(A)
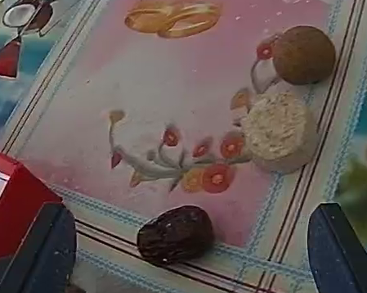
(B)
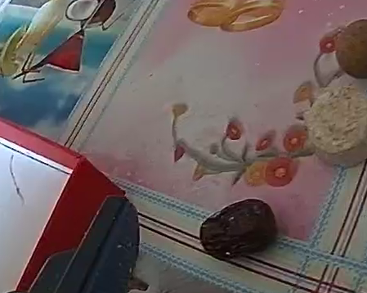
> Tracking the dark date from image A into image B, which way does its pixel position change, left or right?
right
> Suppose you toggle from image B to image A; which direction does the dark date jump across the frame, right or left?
left
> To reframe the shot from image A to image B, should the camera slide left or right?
left
